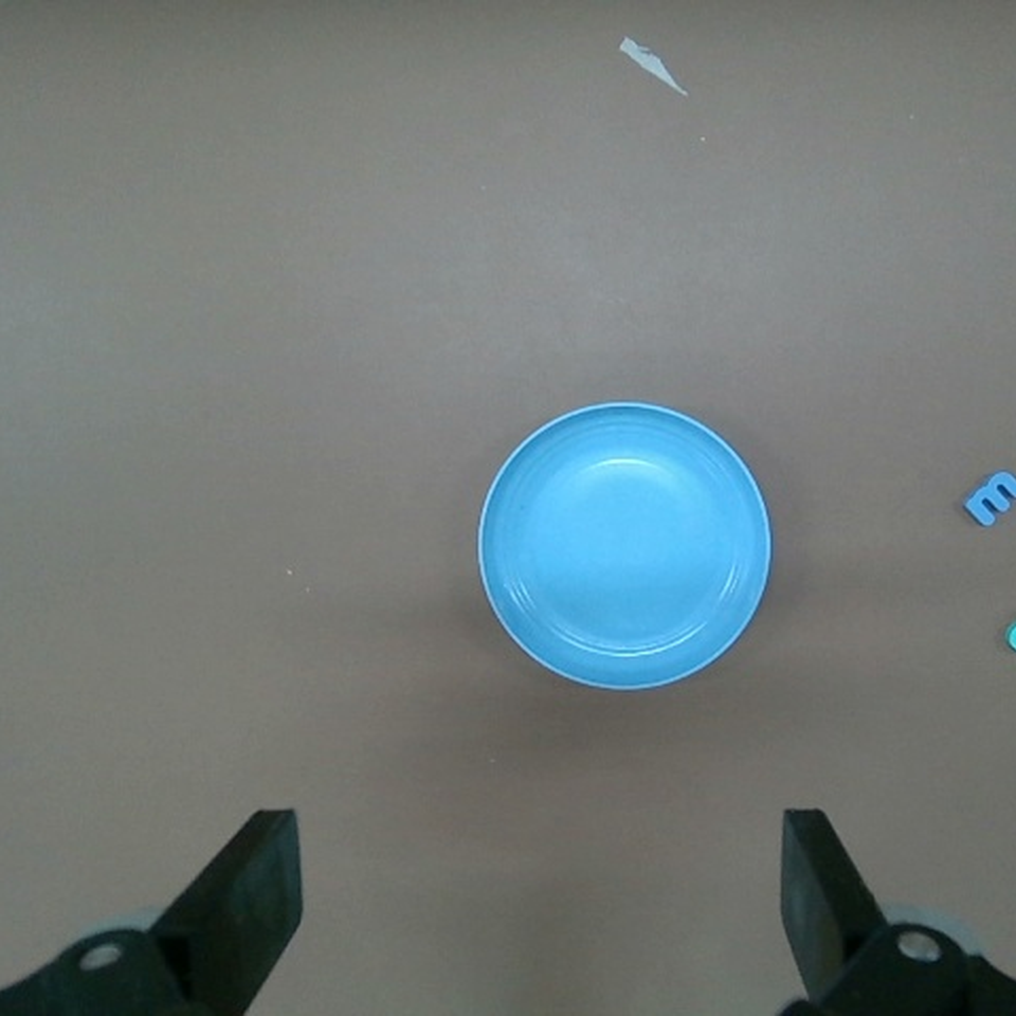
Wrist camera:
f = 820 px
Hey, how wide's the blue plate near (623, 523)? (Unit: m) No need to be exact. About 0.20 meters.
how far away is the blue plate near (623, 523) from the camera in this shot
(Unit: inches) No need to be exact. I'd say 22 inches.
